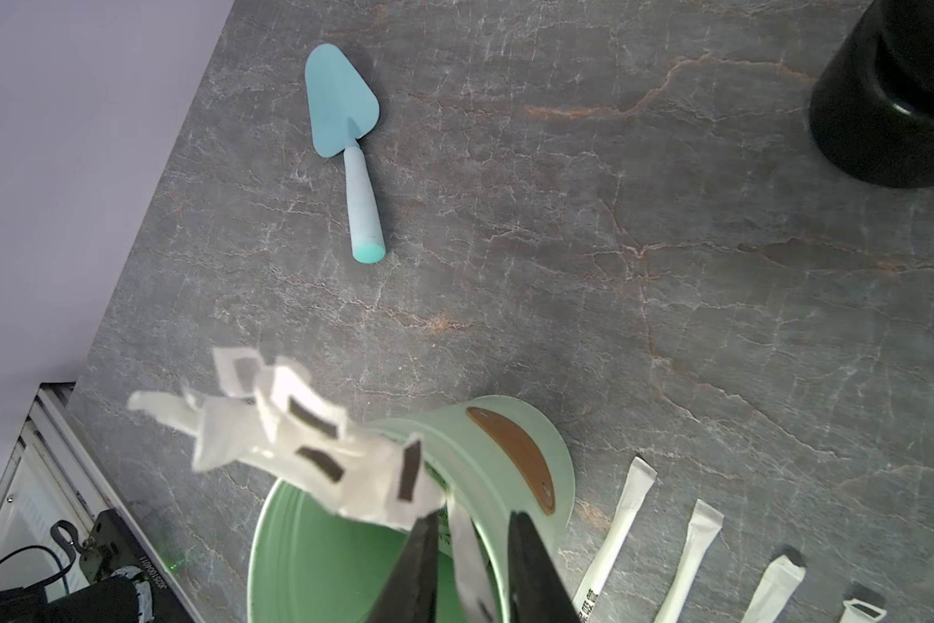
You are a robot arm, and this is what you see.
TCP to the blue trowel near (344, 107) along tool axis: 32.1 centimeters
required lateral move for the pale blue handle near (366, 234): left
the blue trowel near (344, 107) left/right from fingers: 11.5 centimeters to the left
forward reach from the gripper tips to the pale blue handle near (366, 234): 23.1 centimeters
